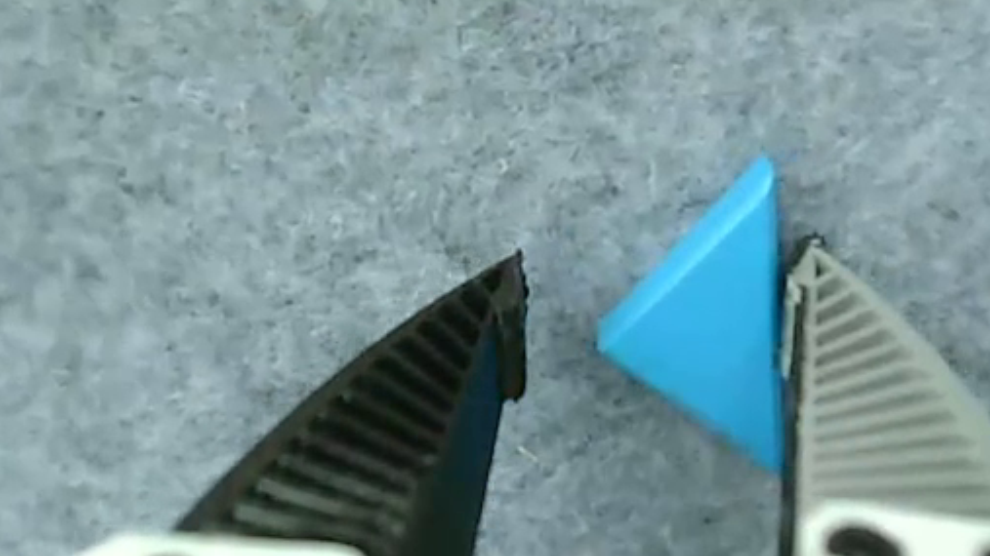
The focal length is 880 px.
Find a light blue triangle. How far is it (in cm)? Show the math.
Pixel: (705, 318)
Edge pixels: (606, 316), (779, 314)
Apparent size = sqrt((779 - 606)^2 + (316 - 314)^2) = 173 px
Physical size ≈ 2.4 cm
Distance = focal length * physical size / apparent size = 880 * 2.4 / 173 = 12.2 cm
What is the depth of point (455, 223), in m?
0.12
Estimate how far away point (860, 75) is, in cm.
11.4
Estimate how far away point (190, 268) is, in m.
0.13
